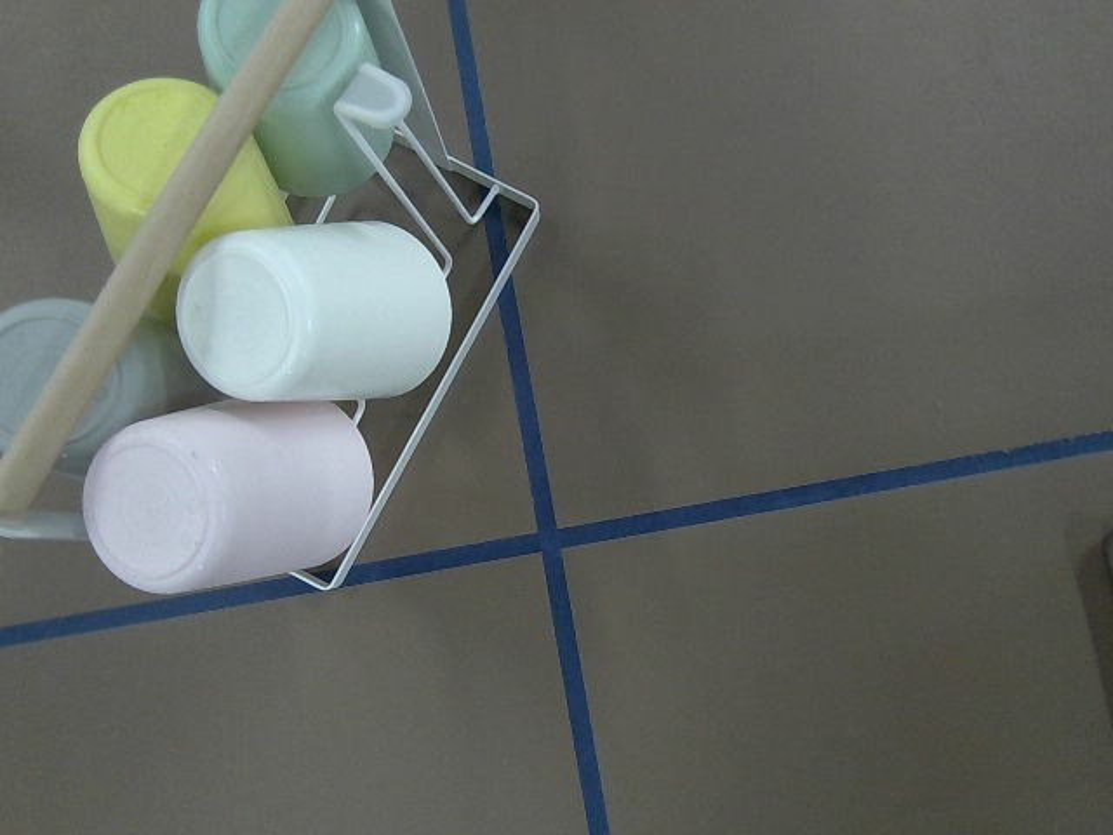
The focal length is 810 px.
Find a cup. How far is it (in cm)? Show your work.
Pixel: (218, 494)
Edges: (88, 524), (369, 461)
Size in the image = √((369 − 88)² + (524 − 461)²) = 288 px
Actual size ≈ 10.0 cm
Depth = focal length × actual size ÷ size in the image = 810 × 10.0 ÷ 288 = 28.1 cm
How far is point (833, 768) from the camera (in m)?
0.39
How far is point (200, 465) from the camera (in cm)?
25.8
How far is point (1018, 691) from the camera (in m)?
0.39
